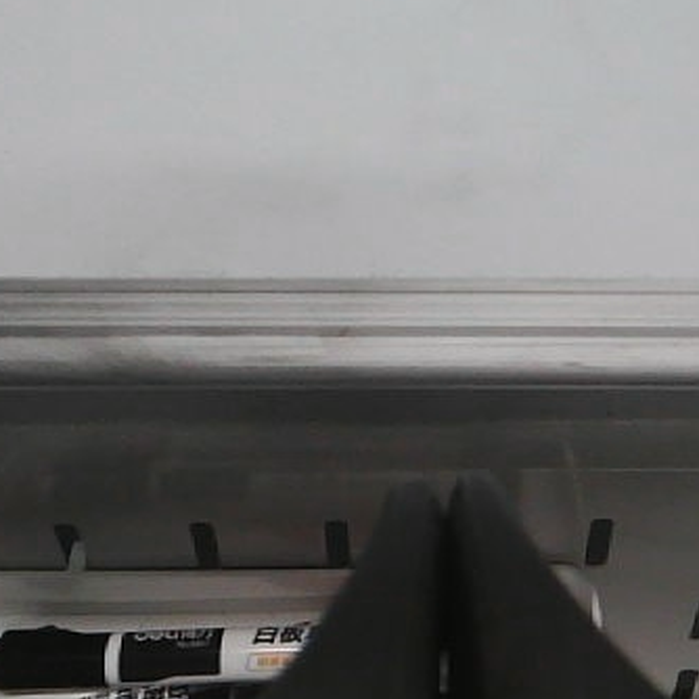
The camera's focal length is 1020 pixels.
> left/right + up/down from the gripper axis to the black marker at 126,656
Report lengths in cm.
You'd move 9.1 cm to the left and 13.4 cm down.
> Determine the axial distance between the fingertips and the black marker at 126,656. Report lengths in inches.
It's 5.6 in.
